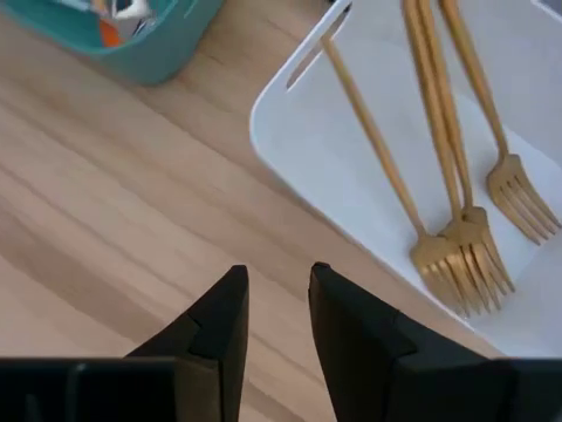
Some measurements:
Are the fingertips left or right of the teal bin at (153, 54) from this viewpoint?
Right

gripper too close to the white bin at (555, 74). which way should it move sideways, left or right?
Left

